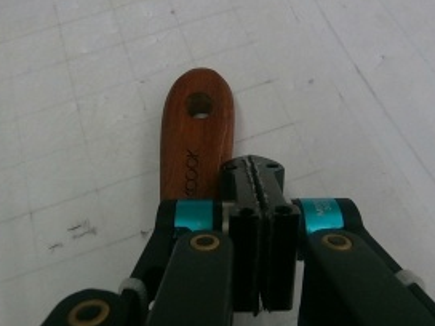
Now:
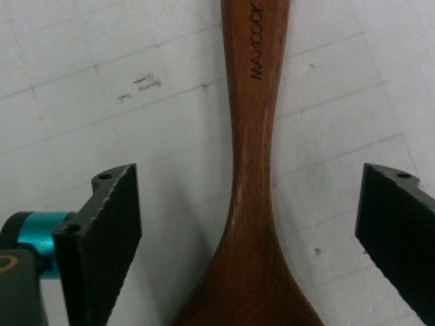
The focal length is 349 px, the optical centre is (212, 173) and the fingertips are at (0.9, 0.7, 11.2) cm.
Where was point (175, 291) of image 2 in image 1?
out of view
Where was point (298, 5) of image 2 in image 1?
[243, 146]
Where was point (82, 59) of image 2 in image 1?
[18, 205]
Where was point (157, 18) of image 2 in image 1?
[100, 162]
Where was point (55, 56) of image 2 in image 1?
out of view
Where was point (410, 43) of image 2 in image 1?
[371, 182]
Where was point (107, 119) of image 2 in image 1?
[34, 271]
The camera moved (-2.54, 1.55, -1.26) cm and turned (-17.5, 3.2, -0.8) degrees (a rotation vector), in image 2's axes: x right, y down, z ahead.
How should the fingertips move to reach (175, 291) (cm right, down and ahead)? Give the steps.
Match in image 1: out of view, so can't triangulate
Estimated depth ≈ 11.8 cm
Right of the camera = (x - centre x) × depth / focal length = (175 - 212) × 11.8 / 349 = -1.3 cm
Down from the camera = (y - centre y) × depth / focal length = (291 - 173) × 11.8 / 349 = 4.0 cm
Offset = (right, down, depth) - fingertips = (-1.3, 4.0, 11.8) - (0.9, 0.7, 11.2) = (-2.2, 3.3, 0.6) cm
Between the fingers? no
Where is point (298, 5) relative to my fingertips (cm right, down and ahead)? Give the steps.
Match in image 1: (243, 146)
Lens distortion: small
With the camera's turn undone = (243, 146) rotated by (17.5, -3.2, 0.8) degrees = (226, 33)
Shift in x = 226 - 298 = -72 px
Pixels from centre = 226 - 212 = 14 px
Depth = (focal length × move right - pixels from centre × move ahead) / shift = (349 × (-2.54) - 14 × (-1.26)) / (-72) = (-886.46 - (-17.64)) / (-72) = -868.82 / (-72) = 12.1 cm
Right of the camera = (x - centre x) × depth / focal length = (298 - 212) × 12.1 / 349 = 3.0 cm
Down from the camera = (y - centre y) × depth / focal length = (5 - 173) × 12.1 / 349 = -5.8 cm
Offset = (right, down, depth) - fingertips = (3.0, -5.8, 12.1) - (0.9, 0.7, 11.2) = (2.1, -6.5, 0.9) cm
Between the fingers? no
